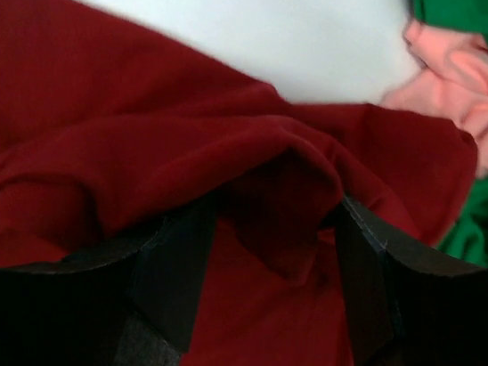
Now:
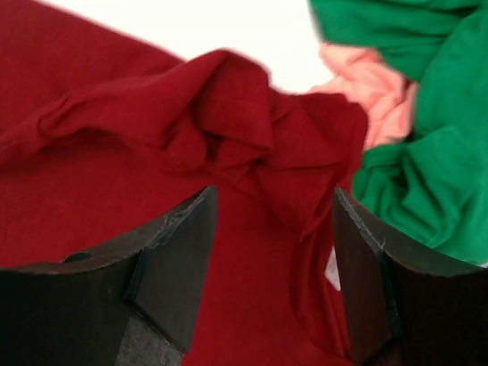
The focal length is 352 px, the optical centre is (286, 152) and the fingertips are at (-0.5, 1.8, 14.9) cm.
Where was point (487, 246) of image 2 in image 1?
out of view
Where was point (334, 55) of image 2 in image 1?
[428, 44]
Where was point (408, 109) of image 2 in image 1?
out of view
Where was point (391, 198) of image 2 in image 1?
[482, 252]
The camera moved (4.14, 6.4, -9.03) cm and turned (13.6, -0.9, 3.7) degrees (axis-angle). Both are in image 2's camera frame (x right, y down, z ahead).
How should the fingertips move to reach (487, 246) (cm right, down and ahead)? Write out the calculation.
In image 1: out of view, so can't triangulate
Depth ≈ 29.4 cm
Right of the camera ≈ 17.1 cm
Down from the camera ≈ 8.0 cm
From the fingertips = (right, down, depth) − fingertips = (17.1, 8.0, 29.4) − (-0.5, 1.8, 14.9) = (17.6, 6.2, 14.5) cm
If I closed now, would that point be between the fingertips? no
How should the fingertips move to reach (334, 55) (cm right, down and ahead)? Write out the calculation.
In image 1: (428, 44)
Lens distortion: small
With the camera's turn undone = (428, 44) rotated by (-13.6, 0.9, -3.7) degrees = (424, 122)
Disparity in x = 424 − 334 = 90 px
Pixels from centre = 424 − 286 = 138 px
Depth = (focal length × move right − pixels from centre × move ahead) ÷ disparity = (352 × 4.14 − 138 × (-9.03)) ÷ 90 = (1457.28 − (-1246.14)) ÷ 90 = 2703.42 ÷ 90 = 30.0 cm
Right of the camera = (x − centre x) × depth ÷ focal length = (334 − 286) × 30.0 ÷ 352 = 4.1 cm
Down from the camera = (y − centre y) × depth ÷ focal length = (55 − 152) × 30.0 ÷ 352 = -8.3 cm
From the fingertips = (right, down, depth) − fingertips = (4.1, -8.3, 30.0) − (-0.5, 1.8, 14.9) = (4.6, -10.1, 15.1) cm
If I closed now, would that point be between the fingertips? no
